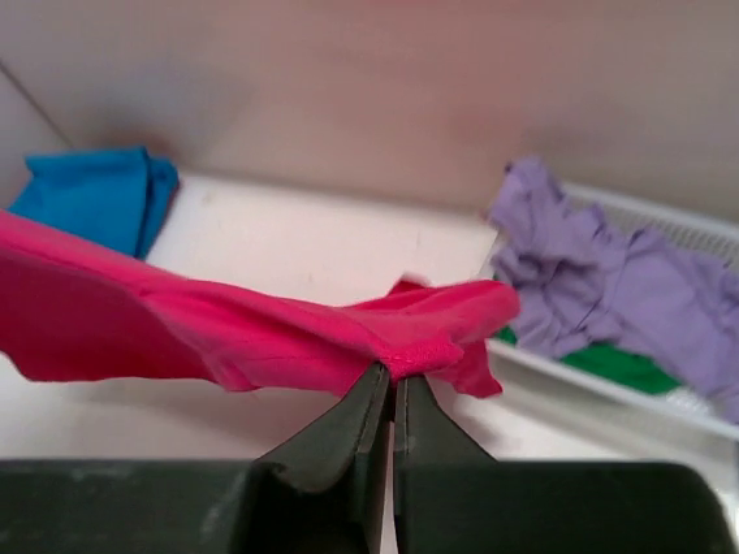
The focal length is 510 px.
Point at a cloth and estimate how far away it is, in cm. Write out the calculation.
Location: (108, 195)
Opposite edges: (27, 162), (166, 212)
Size in the image = √((166 − 27)² + (212 − 162)²) = 148 px
Actual size ≈ 24.9 cm
Depth = focal length × actual size ÷ size in the image = 510 × 24.9 ÷ 148 = 85.8 cm
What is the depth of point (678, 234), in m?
0.683
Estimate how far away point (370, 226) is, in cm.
83.2
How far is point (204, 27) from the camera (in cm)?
62.2
